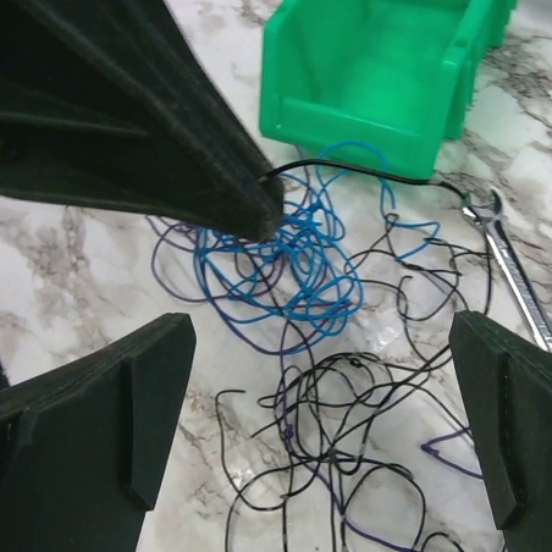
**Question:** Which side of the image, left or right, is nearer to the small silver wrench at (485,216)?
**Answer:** right

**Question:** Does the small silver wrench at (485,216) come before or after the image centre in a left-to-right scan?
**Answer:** after

